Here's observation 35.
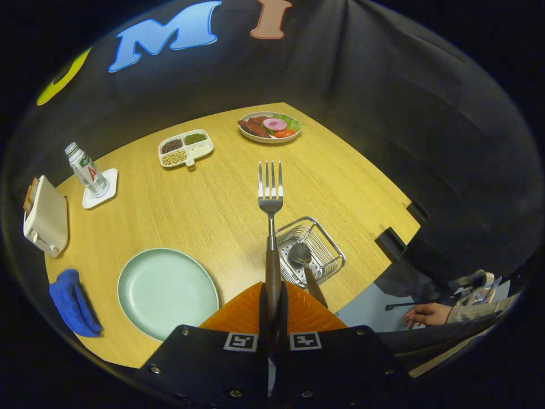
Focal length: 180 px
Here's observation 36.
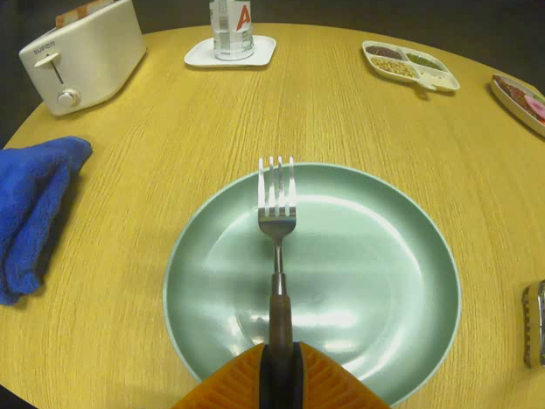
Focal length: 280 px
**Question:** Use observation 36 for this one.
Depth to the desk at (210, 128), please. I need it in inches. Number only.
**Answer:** 11.0

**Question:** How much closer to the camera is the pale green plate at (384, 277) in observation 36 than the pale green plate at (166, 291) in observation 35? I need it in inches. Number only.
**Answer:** 2.2

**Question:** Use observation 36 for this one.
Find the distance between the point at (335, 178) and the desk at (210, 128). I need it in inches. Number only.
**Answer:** 5.7

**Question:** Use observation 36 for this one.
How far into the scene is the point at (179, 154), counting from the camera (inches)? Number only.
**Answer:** 10.2

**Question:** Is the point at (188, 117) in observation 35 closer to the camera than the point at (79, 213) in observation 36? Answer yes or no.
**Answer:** no

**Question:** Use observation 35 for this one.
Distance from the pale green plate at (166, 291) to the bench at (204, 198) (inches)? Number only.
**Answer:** 9.3

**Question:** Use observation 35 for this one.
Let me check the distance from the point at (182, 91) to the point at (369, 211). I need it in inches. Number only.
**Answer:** 28.5

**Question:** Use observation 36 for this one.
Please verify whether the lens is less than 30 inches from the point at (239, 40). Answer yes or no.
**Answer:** yes

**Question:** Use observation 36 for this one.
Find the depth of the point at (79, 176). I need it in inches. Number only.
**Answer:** 9.7

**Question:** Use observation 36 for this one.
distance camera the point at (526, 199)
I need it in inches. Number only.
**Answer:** 9.5

